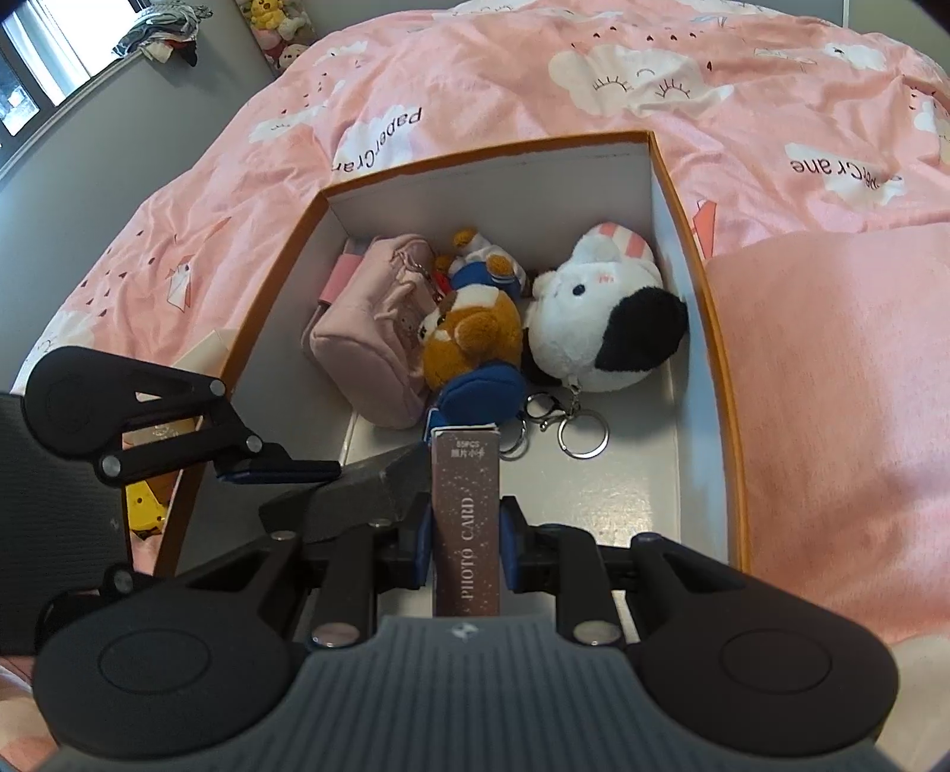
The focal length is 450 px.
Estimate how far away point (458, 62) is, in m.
0.403
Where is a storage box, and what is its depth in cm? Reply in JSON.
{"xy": [668, 472], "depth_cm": 22.1}
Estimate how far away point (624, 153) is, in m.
0.212
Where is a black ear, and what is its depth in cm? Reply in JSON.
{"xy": [648, 322], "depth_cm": 18.7}
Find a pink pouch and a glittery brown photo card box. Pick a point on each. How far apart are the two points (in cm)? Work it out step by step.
Pink pouch: pixel (367, 344), depth ≈ 21.7 cm
Glittery brown photo card box: pixel (463, 454), depth ≈ 13.9 cm
Offset in the image plane ≈ 6.6 cm
Depth offset = 21.7 - 13.9 = 7.8 cm
Straight-line distance = √(offset in the image plane² + depth offset²) = √(6.6² + 7.8²) = 10.2 cm
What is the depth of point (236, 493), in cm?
19.5
